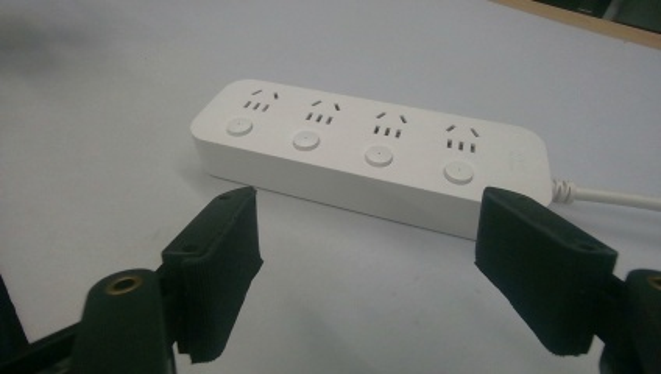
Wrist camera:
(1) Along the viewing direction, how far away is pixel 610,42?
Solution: around 34.2 centimeters
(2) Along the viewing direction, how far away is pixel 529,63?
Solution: around 31.3 centimeters
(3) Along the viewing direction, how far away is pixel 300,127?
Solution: around 20.0 centimeters
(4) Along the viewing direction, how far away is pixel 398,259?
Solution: around 17.7 centimeters
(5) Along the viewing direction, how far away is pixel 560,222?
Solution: around 7.7 centimeters
